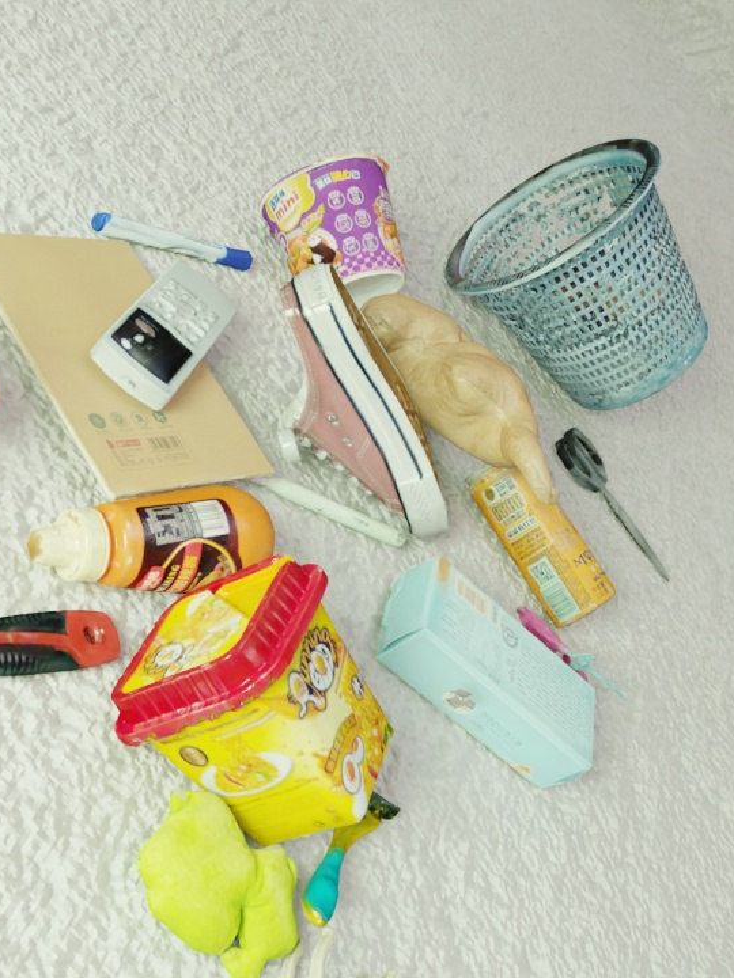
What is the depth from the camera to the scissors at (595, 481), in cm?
119.5
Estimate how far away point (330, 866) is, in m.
0.68
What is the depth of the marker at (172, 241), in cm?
92.1
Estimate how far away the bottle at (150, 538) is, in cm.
71.3
